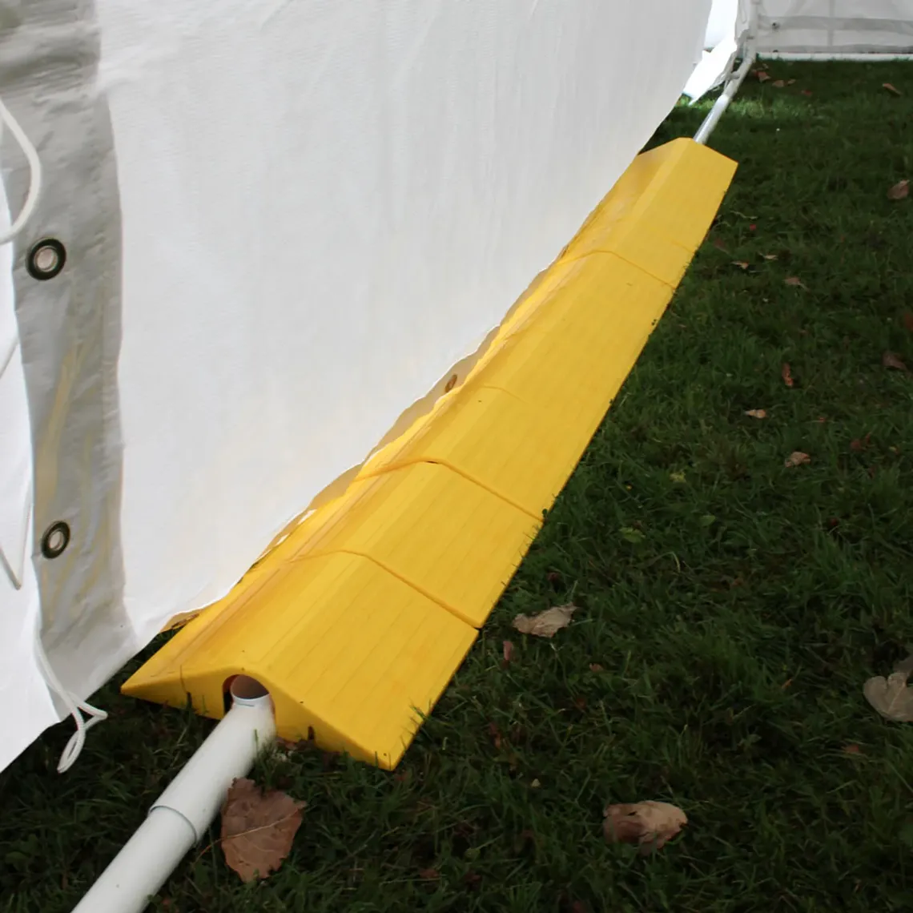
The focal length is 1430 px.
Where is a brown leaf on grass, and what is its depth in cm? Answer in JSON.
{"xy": [258, 828], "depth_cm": 145.6}
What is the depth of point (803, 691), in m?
1.59
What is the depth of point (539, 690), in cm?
160.6
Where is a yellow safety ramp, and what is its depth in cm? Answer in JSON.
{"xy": [448, 491], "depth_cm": 180.2}
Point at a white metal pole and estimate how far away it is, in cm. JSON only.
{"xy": [724, 100], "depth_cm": 340.5}
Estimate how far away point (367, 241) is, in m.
1.56
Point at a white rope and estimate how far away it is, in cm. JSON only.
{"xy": [71, 709], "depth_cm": 132.4}
